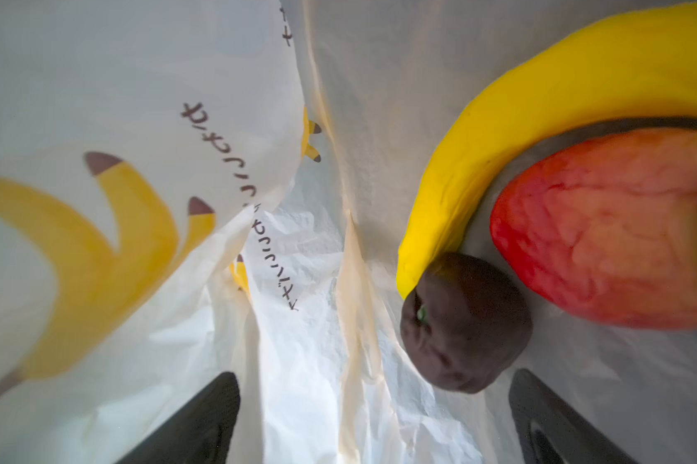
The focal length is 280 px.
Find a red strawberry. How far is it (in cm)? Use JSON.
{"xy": [617, 233], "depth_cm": 7.8}
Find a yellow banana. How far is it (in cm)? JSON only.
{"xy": [567, 86], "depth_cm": 8.5}
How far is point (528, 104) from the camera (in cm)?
9.4
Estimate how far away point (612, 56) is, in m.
0.076
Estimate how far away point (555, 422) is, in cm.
7.0
